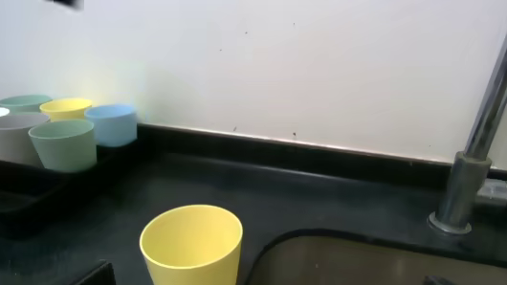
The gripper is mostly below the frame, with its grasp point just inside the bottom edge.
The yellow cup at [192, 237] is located 19.8 centimetres from the end effector's fingertips.
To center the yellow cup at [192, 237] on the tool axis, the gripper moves 7.0 centimetres to the left and 11.0 centimetres down.
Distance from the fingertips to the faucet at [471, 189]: 34.3 centimetres.
